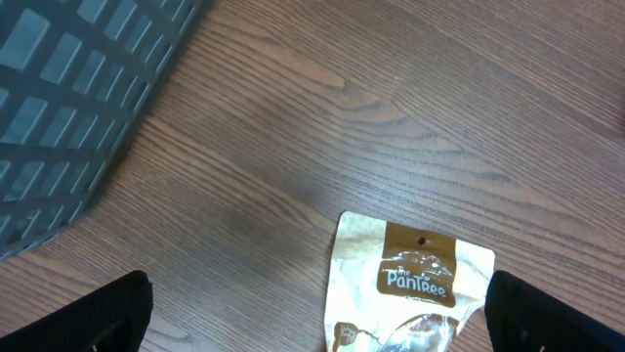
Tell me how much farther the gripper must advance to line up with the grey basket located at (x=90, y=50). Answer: Approximately 11.3 centimeters.
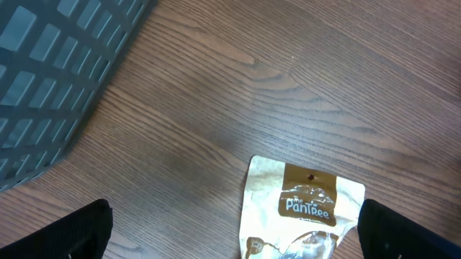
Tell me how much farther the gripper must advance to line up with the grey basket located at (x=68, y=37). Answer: Approximately 11.5 centimeters.
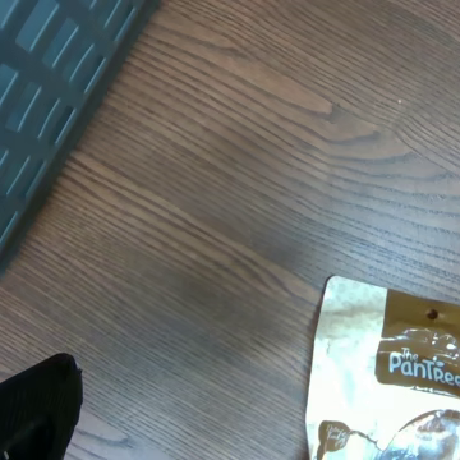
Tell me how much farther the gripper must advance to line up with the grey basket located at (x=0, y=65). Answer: Approximately 11.4 centimeters.
